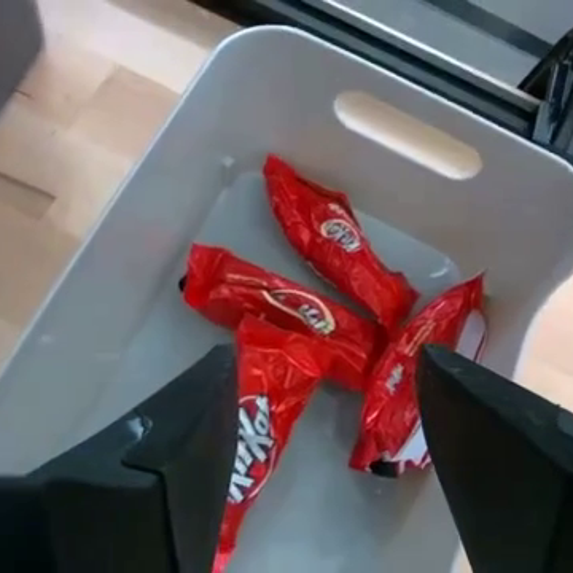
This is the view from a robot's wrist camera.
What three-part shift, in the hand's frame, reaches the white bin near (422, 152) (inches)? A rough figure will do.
Right 2 in, then up 1 in, then forward 4 in

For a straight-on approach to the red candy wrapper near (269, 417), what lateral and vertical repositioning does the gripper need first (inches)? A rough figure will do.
Left 1 in, then down 2 in

